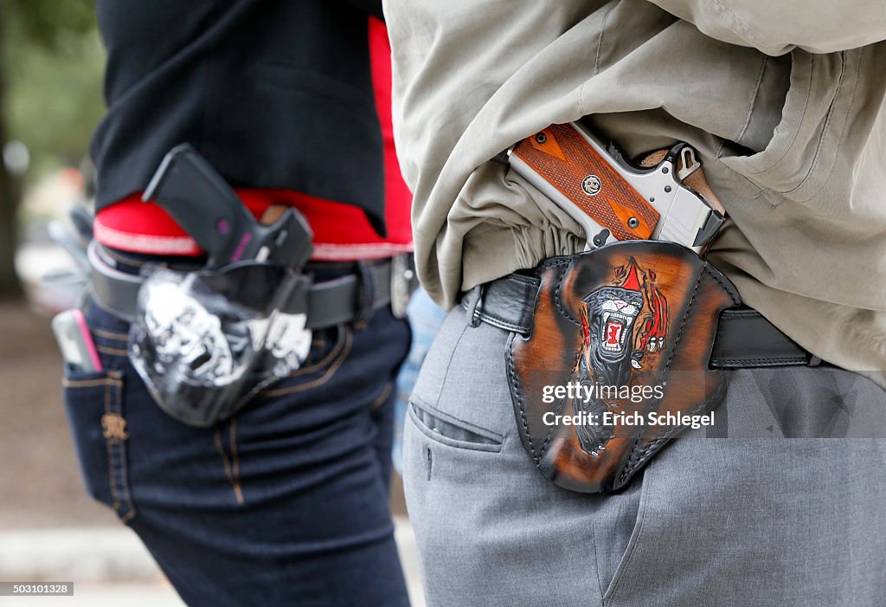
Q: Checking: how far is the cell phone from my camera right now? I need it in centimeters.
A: 116.5
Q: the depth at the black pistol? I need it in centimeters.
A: 113.2
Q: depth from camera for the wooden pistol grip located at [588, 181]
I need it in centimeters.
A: 86.8
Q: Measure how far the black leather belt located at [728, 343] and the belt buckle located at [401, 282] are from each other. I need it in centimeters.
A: 45.3
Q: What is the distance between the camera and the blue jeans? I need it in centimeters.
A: 114.1
